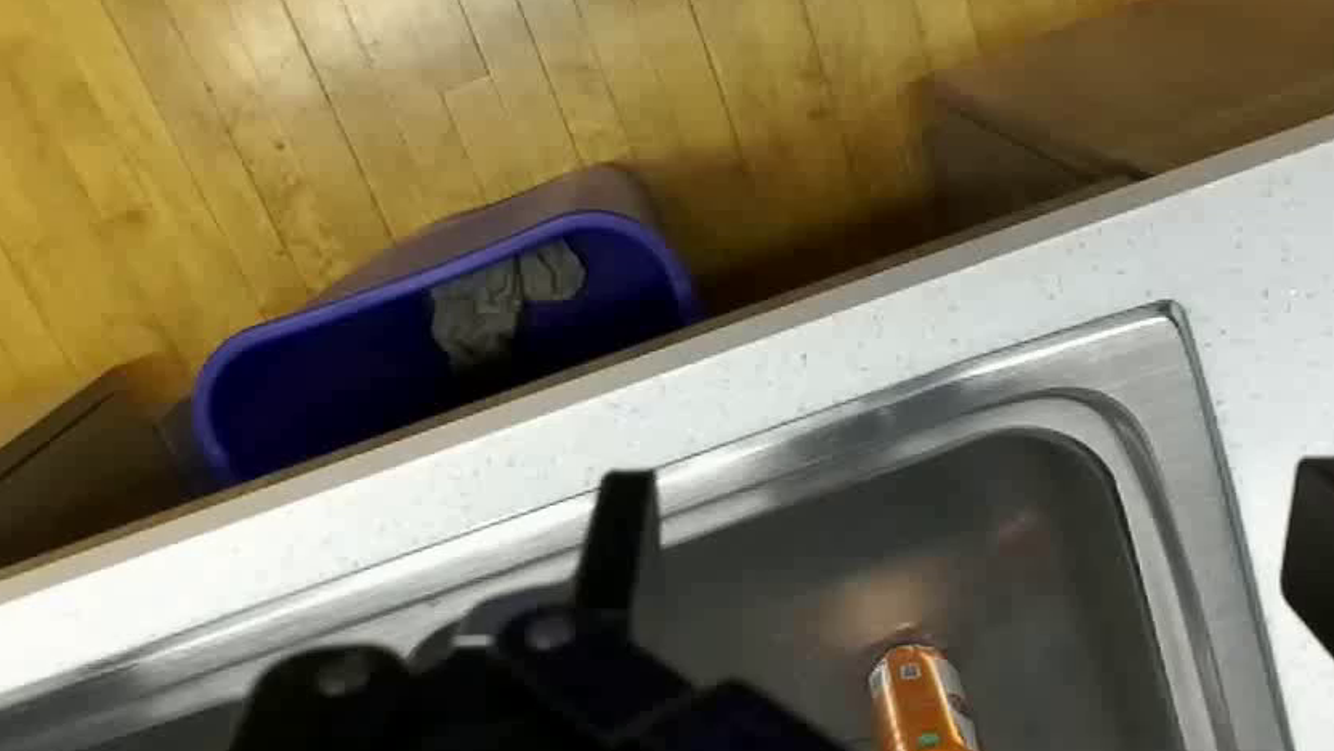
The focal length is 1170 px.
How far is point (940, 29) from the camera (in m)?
1.32
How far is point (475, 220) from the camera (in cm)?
119.2
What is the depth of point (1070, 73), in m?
1.03
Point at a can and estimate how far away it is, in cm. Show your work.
Position in the image: (917, 708)
Opposite edges: (875, 716), (966, 699)
Size in pixels = √((966 - 875)² + (716 - 699)²) = 93 px
Physical size ≈ 5.3 cm
Depth = focal length × physical size / size in pixels = 1170 × 5.3 / 93 = 66.7 cm
